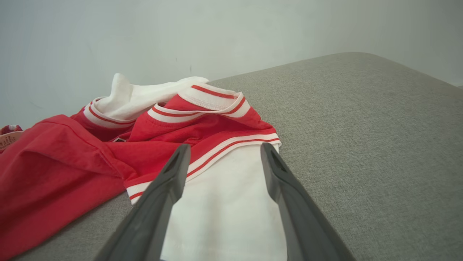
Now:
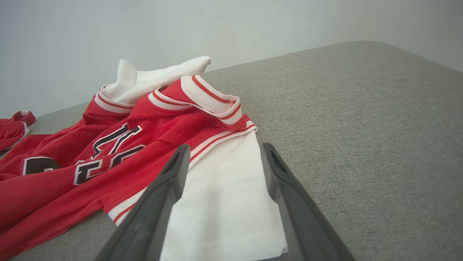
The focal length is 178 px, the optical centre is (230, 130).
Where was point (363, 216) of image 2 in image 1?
[356, 242]
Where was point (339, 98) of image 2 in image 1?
[330, 114]
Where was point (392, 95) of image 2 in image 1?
[382, 110]
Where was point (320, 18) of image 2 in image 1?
[311, 30]
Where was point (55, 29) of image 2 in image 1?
[46, 41]
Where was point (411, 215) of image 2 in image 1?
[404, 240]
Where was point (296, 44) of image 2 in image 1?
[288, 55]
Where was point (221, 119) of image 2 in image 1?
moved
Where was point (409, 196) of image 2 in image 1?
[402, 220]
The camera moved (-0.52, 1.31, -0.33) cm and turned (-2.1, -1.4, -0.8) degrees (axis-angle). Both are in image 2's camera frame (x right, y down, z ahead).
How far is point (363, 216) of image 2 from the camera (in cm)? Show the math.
Match in image 1: (356, 242)
Lens distortion: too large to triangulate
Estimated depth ≈ 11.8 cm
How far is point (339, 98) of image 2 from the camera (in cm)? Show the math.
Match in image 1: (330, 114)
Lens distortion: small
With the camera's turn undone = (330, 114) rotated by (2.1, 1.4, 0.8) degrees = (336, 109)
Disparity in y = 109 − 98 = 11 px
Pixels from centre = 109 − 130 = -21 px
Depth = (focal length × move down − pixels from centre × move ahead) ÷ disparity = (178 × 1.31 − (-21) × (-0.33)) ÷ 11 = (233.18 − 6.93) ÷ 11 = 226.25 ÷ 11 = 20.6 cm
